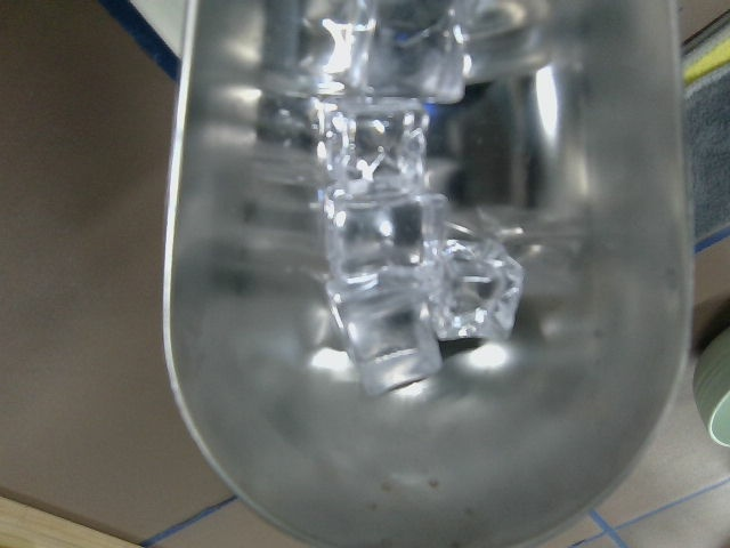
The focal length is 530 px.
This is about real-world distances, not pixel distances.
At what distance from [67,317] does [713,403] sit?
45.0 cm

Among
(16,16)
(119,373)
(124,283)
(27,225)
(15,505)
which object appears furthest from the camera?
(15,505)

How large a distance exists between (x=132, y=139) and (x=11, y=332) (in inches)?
5.96

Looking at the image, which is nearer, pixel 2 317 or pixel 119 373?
pixel 2 317

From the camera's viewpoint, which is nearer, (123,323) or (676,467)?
(123,323)

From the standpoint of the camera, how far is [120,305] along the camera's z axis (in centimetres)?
31.1

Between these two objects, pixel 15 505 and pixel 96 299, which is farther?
pixel 15 505

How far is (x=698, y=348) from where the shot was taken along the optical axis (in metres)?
0.432

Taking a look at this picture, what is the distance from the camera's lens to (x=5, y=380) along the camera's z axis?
0.333 metres

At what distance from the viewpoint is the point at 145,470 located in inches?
16.32

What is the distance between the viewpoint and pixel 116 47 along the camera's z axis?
0.736ft

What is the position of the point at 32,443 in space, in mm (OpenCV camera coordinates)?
(-237, 122, 374)

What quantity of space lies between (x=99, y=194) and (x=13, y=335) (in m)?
0.117

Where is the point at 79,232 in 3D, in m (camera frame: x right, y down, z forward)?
(-0.150, -0.021, 0.276)

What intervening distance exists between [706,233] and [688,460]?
32.7 centimetres

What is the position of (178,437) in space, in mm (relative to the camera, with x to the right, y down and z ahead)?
(-141, 124, 396)

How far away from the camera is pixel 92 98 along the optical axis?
0.773ft

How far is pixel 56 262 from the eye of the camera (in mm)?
285

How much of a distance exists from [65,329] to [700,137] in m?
0.381

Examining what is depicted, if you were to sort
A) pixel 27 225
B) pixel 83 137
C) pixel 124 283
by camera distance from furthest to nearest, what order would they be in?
1. pixel 124 283
2. pixel 27 225
3. pixel 83 137

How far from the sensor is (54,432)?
370 mm

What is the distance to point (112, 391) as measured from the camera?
35.3 cm

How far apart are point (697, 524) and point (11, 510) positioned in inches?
30.15
